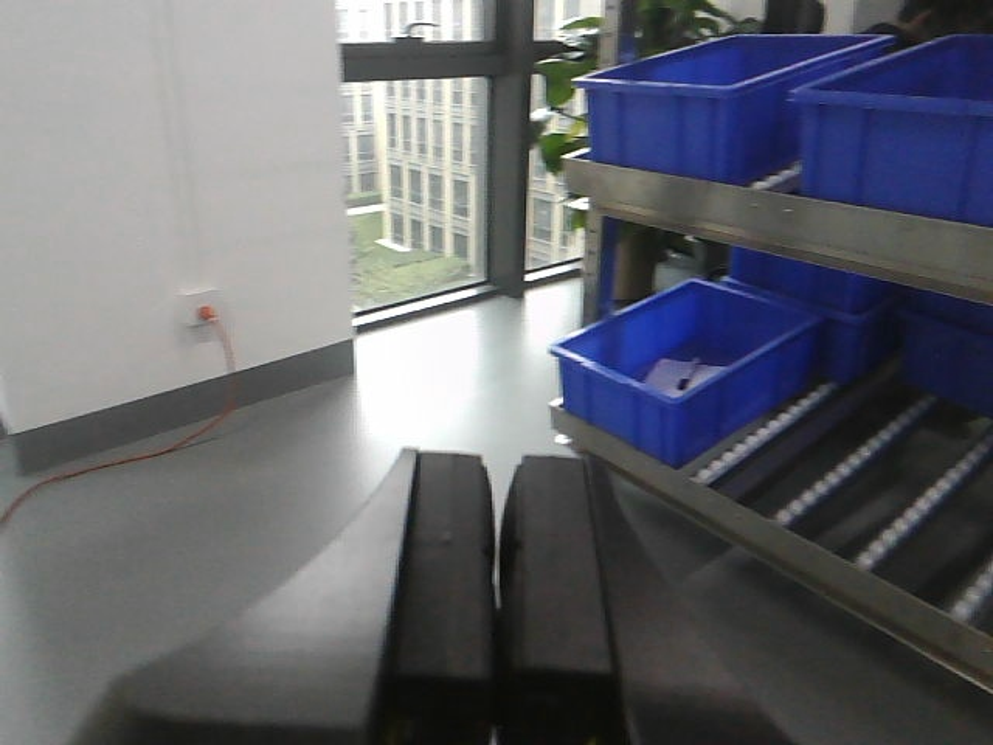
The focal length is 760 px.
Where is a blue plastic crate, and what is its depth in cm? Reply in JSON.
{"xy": [742, 387], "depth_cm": 155.9}
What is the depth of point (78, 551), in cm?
151.7
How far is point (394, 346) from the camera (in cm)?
244.7
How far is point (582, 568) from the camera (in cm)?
8.5
